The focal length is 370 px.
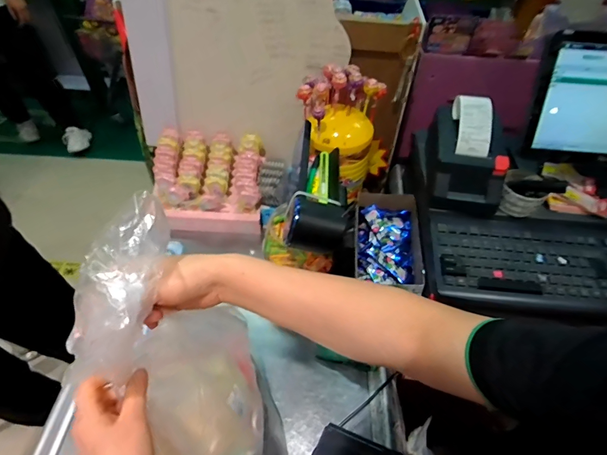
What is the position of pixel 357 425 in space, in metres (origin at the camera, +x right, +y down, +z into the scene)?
(0.086, 0.315, 0.580)

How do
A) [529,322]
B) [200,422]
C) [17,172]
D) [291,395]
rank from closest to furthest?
[529,322]
[200,422]
[291,395]
[17,172]

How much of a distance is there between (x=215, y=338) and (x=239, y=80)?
0.517 meters

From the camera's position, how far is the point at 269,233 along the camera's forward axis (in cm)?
65.4

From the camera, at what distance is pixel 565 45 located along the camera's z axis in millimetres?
552

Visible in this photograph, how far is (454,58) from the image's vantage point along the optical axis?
2.623ft

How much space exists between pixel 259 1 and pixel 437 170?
1.424 ft

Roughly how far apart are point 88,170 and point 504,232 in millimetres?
2303

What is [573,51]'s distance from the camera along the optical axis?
0.549 m

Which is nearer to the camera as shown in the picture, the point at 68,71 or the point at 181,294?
the point at 181,294

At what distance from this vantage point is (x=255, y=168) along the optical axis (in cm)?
78.5

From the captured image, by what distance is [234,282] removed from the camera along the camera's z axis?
361 millimetres

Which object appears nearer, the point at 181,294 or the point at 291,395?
the point at 181,294

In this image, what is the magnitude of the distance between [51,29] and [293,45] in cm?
229.2

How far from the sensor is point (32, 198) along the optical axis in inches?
85.02

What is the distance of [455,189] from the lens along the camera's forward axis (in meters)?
0.641

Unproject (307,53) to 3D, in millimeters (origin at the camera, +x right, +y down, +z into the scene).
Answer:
(9, -337, 711)

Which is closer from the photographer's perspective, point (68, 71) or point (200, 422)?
point (200, 422)

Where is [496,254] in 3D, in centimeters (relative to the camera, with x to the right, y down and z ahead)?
(33.3, 4.6, 62.3)

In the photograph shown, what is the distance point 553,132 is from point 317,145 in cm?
45.9

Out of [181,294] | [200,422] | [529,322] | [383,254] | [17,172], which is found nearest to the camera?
[529,322]

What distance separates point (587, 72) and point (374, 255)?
459 mm

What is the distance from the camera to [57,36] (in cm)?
226.6
